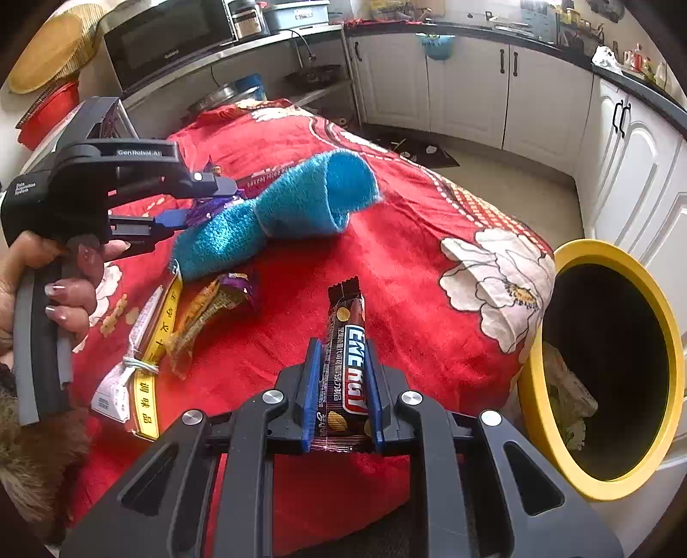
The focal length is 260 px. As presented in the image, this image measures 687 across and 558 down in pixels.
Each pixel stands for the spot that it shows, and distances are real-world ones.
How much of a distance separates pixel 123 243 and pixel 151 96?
116.7 centimetres

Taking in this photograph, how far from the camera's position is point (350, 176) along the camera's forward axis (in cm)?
14.9

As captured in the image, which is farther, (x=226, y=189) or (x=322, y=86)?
(x=322, y=86)

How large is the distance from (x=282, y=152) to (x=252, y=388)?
10.21 inches

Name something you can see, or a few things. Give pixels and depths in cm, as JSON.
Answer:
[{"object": "sock", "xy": [301, 202], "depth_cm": 14.6}, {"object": "orange snack wrapper", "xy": [211, 305], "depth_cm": 13.9}, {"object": "yellow-rimmed bin", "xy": [530, 386], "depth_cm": 13.9}, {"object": "white-and-yellow packet", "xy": [150, 344], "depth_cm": 13.4}, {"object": "brown chocolate bar wrapper", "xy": [348, 318], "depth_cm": 12.1}]

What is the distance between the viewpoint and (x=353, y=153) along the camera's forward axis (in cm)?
14.1

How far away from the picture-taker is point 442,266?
0.512 feet

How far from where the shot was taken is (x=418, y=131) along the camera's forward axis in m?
1.283

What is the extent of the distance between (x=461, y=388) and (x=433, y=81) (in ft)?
4.665

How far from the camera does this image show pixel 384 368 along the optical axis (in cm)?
9.9

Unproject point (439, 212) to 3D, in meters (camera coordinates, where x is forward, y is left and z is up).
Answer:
(0.182, -0.073, 0.052)

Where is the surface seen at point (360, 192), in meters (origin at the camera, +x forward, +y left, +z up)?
(0.154, -0.012, 0.055)

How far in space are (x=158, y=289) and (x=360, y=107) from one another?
1600 mm

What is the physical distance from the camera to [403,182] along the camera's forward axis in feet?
0.699

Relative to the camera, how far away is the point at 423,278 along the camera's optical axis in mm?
154

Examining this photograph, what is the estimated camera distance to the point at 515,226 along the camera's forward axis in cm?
16.4

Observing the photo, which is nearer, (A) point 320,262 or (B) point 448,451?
(B) point 448,451
